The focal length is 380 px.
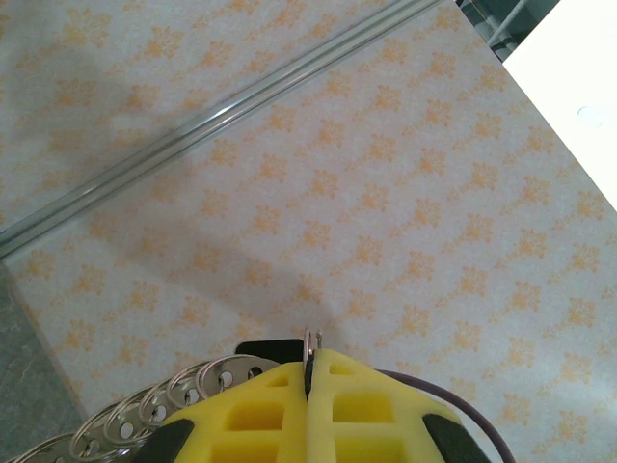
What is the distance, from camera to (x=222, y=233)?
2.173 feet

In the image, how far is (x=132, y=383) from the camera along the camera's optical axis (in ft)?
2.069

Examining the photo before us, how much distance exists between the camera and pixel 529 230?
2.185 ft

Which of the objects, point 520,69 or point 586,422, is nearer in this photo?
point 586,422

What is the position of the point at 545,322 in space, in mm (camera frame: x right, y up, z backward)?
(417, -156, -648)

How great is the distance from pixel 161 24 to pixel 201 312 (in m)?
0.432

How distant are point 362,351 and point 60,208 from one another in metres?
0.564

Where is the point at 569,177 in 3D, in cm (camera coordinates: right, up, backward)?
(47.8, 9.8, -67.7)

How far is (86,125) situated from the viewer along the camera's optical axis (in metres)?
0.517

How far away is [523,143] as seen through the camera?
0.684 m

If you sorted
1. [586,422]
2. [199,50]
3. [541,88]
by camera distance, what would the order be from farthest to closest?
[541,88] → [586,422] → [199,50]

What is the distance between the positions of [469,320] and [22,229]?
2.531 feet

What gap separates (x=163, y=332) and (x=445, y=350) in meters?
0.482

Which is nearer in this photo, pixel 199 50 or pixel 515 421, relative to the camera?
pixel 199 50

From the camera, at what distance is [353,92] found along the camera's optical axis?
0.694 metres

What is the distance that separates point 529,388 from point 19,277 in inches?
35.17

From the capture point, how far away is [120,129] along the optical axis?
22.26 inches

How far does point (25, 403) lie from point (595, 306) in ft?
2.932

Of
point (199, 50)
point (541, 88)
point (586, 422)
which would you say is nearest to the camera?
point (199, 50)

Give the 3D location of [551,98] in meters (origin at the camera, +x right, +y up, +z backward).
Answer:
(1.277, 0.687, -1.933)

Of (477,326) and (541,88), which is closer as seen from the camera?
(477,326)

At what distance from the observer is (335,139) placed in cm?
68.4

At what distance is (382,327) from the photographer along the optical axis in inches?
25.48
